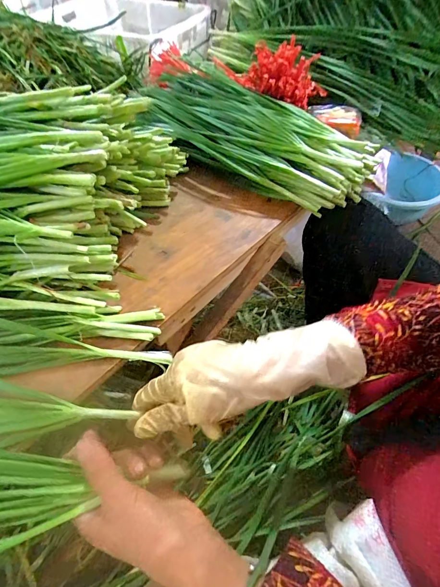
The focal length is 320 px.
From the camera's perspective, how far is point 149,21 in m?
1.693

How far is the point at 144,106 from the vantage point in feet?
1.168

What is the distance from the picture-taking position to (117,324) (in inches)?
12.35

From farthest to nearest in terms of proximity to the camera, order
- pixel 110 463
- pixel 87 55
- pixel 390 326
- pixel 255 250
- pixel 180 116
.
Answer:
pixel 87 55 > pixel 180 116 > pixel 255 250 > pixel 390 326 > pixel 110 463

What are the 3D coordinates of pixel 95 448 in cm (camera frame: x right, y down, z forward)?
(-9.6, 12.0, 25.1)

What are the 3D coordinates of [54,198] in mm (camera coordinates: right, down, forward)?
(-153, -88, 300)

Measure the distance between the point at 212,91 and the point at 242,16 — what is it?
30.5 centimetres

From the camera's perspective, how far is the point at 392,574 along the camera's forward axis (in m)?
0.263

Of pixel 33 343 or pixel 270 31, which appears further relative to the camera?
pixel 270 31

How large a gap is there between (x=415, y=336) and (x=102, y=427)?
1.155ft

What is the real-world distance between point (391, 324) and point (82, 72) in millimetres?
960

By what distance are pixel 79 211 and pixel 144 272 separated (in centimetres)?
9.7

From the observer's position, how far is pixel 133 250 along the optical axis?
39.5 cm

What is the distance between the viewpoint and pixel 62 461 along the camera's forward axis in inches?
9.93

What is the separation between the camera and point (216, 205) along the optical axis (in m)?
0.441

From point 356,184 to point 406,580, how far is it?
0.408 meters

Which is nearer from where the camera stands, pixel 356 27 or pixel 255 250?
pixel 255 250

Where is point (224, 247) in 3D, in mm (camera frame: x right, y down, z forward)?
(5, -56, 395)

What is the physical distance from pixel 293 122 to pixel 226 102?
119mm

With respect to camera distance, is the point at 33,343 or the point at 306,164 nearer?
the point at 33,343

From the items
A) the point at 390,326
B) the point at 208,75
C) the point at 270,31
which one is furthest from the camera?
the point at 270,31

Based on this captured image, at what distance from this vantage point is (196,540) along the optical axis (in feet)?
0.725

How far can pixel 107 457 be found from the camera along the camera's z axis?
0.809 ft
